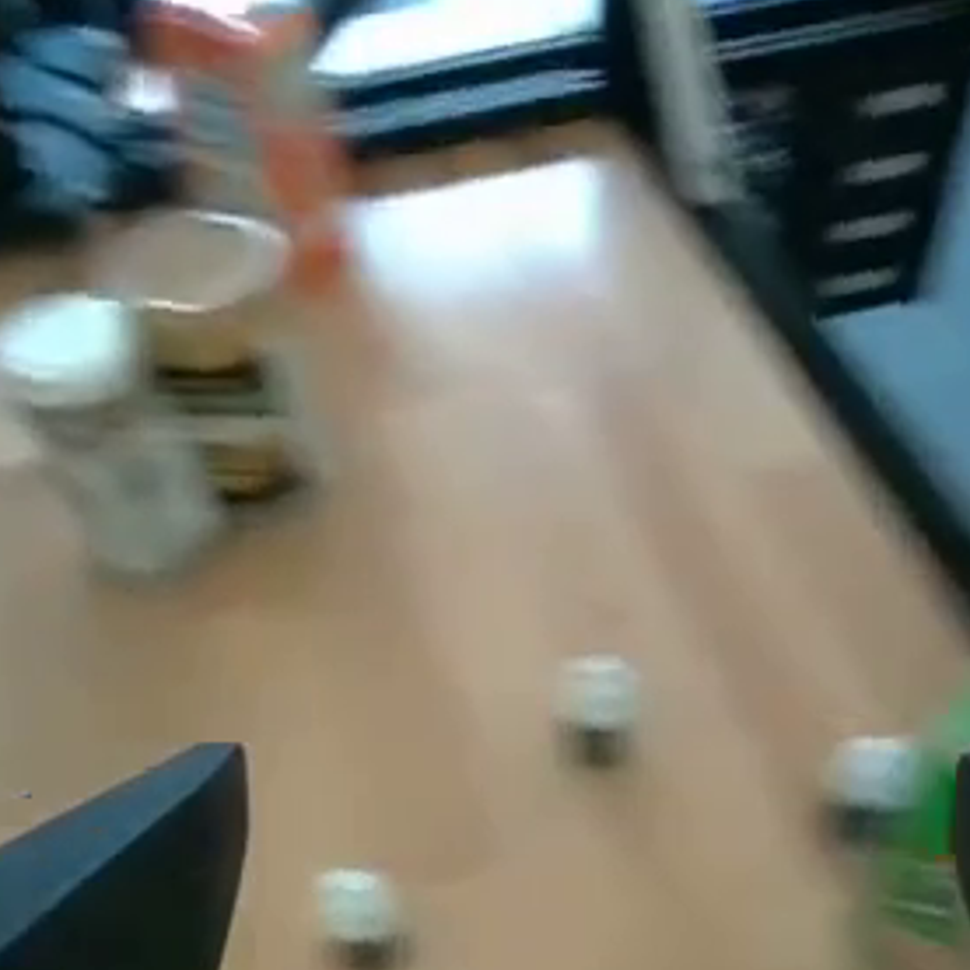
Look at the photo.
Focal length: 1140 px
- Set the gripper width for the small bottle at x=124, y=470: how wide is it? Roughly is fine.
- 4 cm
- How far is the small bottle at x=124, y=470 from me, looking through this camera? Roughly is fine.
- 41 cm
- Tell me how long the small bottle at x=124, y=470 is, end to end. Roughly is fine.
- 11 cm
